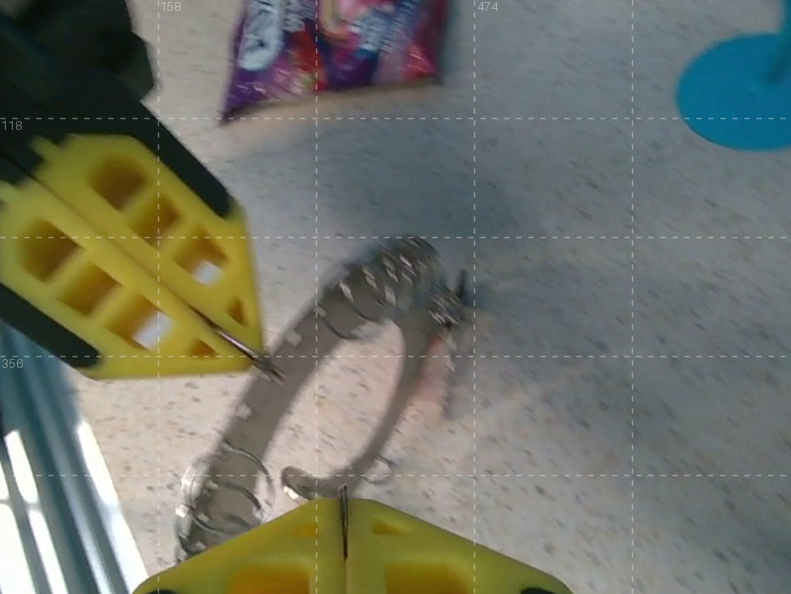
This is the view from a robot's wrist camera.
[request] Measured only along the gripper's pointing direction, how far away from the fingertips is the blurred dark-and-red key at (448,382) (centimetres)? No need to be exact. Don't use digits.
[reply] seventeen centimetres
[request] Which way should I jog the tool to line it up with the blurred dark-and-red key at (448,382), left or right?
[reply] right
